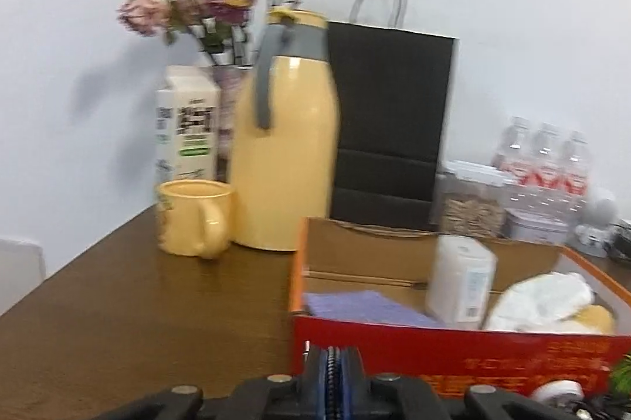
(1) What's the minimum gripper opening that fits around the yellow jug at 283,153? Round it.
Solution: Probably around 14 centimeters.
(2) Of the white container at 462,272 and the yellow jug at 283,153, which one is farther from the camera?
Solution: The yellow jug lies farther out.
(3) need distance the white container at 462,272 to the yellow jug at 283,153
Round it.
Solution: Looks like 27 centimeters.
